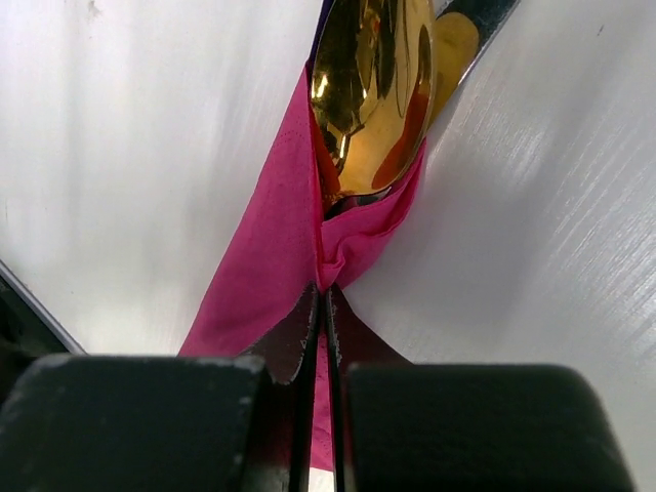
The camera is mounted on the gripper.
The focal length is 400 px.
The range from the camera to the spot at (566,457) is 1.1 in.
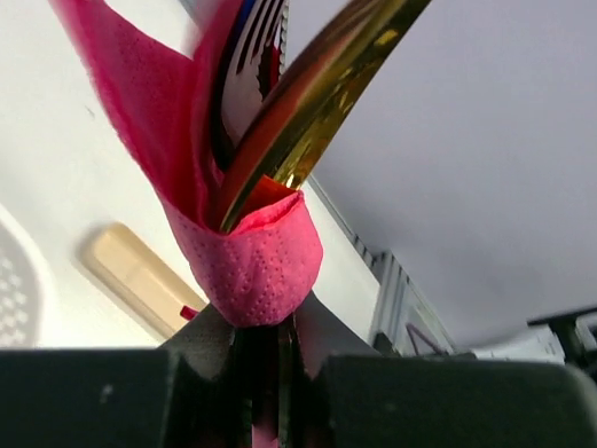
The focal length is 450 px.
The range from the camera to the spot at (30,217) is 14.3 in.
